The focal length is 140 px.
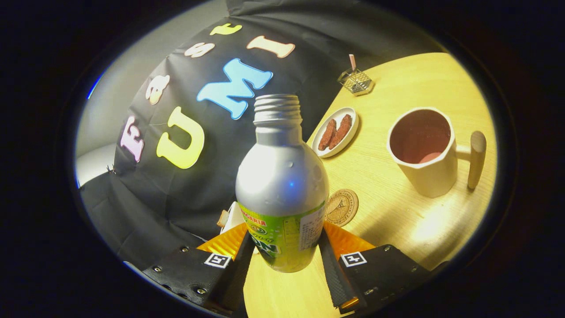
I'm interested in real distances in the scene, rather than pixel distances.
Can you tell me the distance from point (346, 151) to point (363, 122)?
11.2cm

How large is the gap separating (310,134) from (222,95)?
1.583 ft

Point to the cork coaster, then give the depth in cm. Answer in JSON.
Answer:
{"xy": [343, 206], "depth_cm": 24.6}

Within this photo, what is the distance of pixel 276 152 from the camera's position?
0.079m

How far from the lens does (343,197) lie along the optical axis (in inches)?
10.24

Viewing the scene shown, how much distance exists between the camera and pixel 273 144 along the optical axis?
3.15 inches

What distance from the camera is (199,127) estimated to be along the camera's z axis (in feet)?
1.878

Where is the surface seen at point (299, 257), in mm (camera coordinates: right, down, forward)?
(10, 95, 105)

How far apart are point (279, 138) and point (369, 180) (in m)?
0.221

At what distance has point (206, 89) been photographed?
1.754 ft

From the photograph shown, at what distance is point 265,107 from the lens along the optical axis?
0.241 feet

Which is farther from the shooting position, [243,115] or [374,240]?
[243,115]

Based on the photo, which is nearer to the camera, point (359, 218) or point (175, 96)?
point (359, 218)

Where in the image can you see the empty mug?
(423, 149)

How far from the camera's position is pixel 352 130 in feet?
1.079

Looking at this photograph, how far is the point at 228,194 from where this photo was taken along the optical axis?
2.189 feet

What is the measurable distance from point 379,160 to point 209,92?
74.6cm

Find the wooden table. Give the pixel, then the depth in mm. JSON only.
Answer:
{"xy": [397, 211], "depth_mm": 150}

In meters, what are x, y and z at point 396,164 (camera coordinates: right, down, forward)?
(0.181, 0.000, 0.192)

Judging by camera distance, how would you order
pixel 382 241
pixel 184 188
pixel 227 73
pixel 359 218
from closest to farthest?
pixel 382 241 < pixel 359 218 < pixel 227 73 < pixel 184 188

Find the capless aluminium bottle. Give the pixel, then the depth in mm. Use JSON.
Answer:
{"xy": [283, 186], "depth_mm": 74}
